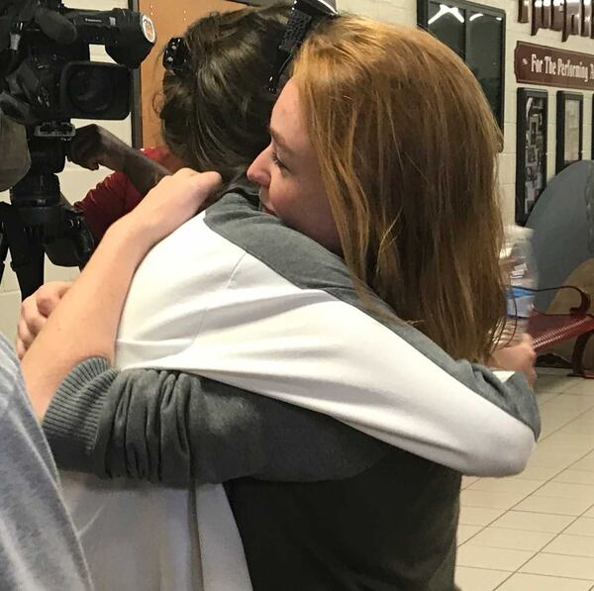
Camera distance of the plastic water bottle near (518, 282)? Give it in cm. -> 270.6 centimeters.
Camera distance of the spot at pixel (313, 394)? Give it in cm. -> 195.8 centimeters.
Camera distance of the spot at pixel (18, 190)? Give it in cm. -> 261.9 centimeters.
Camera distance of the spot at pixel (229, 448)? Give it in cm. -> 196.0 centimeters.
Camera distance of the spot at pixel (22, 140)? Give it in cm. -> 252.6 centimeters.
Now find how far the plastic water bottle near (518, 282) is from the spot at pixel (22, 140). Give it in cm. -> 85.1 centimeters.
